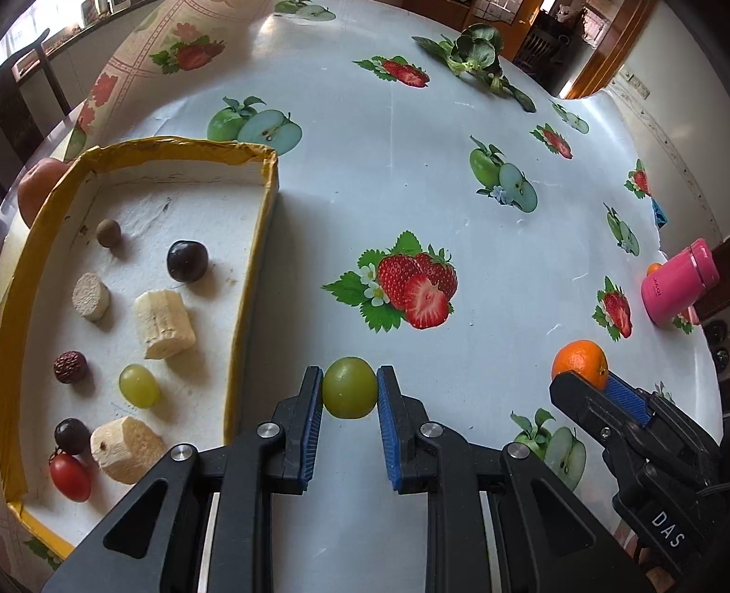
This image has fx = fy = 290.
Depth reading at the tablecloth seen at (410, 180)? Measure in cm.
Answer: 23.1
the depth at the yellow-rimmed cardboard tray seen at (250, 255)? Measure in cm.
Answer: 13.4
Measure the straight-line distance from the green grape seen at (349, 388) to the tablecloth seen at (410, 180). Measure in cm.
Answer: 18.8
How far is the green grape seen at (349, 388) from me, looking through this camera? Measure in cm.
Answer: 10.7
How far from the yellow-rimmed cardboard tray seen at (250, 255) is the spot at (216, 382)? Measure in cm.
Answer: 7.4
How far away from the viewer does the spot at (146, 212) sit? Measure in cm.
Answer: 17.0
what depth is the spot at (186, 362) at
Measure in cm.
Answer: 14.3
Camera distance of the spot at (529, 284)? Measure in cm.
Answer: 21.9
